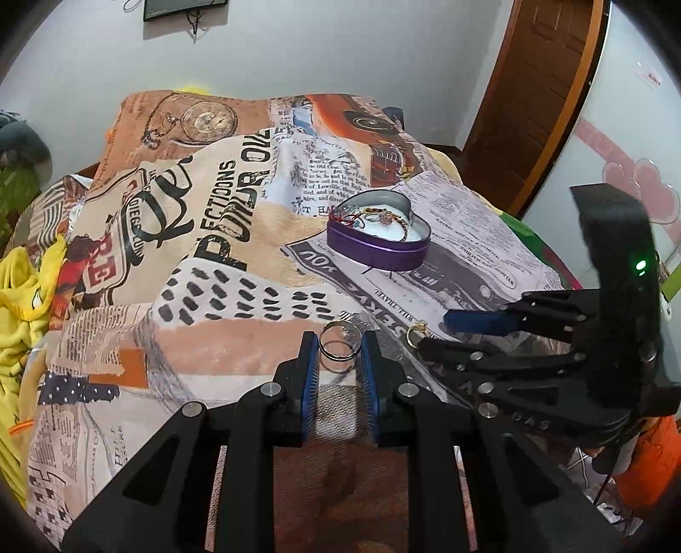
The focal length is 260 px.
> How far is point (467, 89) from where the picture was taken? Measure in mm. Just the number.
1507
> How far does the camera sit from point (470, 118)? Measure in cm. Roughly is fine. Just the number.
172
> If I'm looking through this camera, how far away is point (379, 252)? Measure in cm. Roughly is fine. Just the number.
24
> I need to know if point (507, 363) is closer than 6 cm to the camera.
Nope
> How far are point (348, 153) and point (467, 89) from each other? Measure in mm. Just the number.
1976
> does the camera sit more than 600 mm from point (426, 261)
Nope
